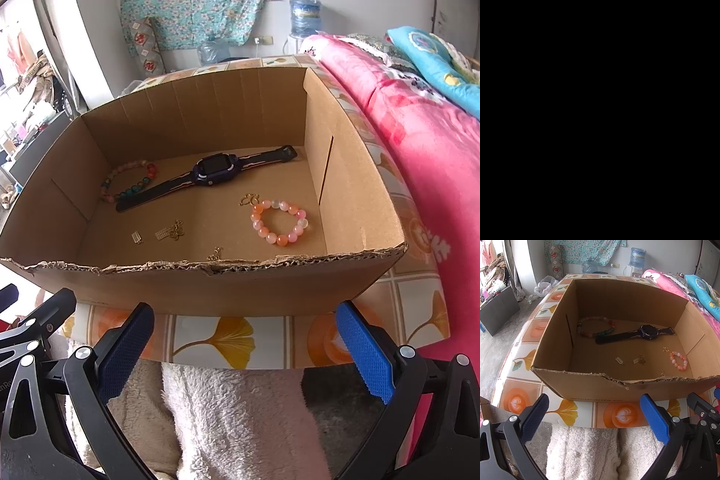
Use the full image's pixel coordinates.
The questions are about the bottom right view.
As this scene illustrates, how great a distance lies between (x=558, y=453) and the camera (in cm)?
14.1

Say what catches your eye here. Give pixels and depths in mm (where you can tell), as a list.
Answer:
- white fluffy garment [586,452]: 143 mm
- dark blue watch [647,332]: 252 mm
- dark cabinet [499,310]
- open cardboard box [593,387]: 108 mm
- pink-orange bead bracelet [678,361]
- table [523,358]: 215 mm

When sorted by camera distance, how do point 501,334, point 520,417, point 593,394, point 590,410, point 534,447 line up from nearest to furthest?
point 520,417 < point 593,394 < point 590,410 < point 534,447 < point 501,334

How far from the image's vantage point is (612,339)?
0.817 feet

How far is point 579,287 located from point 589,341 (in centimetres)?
12.9

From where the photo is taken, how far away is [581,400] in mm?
169

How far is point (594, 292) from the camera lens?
228 millimetres

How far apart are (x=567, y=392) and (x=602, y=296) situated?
8.73 inches

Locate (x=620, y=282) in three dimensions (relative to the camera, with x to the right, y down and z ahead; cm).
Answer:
(4.8, -17.2, 20.6)

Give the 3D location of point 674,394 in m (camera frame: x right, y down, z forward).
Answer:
(0.119, 0.053, 0.145)

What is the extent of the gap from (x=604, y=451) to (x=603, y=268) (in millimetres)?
2248

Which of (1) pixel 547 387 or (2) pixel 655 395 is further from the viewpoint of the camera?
(1) pixel 547 387

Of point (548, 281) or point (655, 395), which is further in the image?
point (548, 281)

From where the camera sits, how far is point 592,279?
20.3 cm

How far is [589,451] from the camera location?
14.5 cm

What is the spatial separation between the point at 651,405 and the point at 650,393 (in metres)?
0.04

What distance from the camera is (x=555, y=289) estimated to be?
0.41 metres

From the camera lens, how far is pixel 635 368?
218 millimetres
